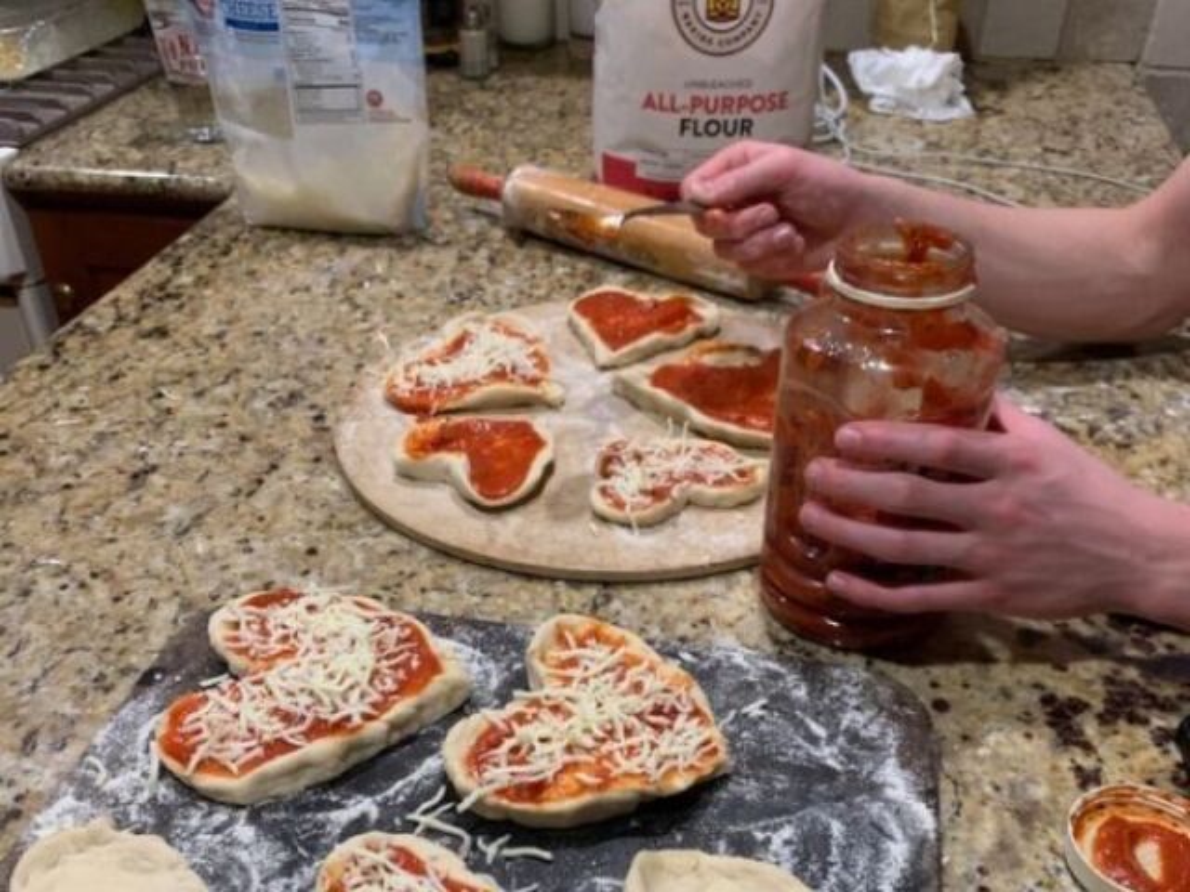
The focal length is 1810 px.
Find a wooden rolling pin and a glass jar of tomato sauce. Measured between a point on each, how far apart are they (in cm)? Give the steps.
Wooden rolling pin: pixel (595, 236), depth: about 128.2 cm
Glass jar of tomato sauce: pixel (869, 374), depth: about 84.9 cm
Gap across the image: about 17.2 cm
Depth gap = 128.2 - 84.9 = 43.3 cm
Total distance = sqrt(gap across the image^2 + depth gap^2) = sqrt(17.2^2 + 43.3^2) = 46.6 cm
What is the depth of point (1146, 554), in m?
0.858
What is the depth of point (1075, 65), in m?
1.696
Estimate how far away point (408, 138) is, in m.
1.271
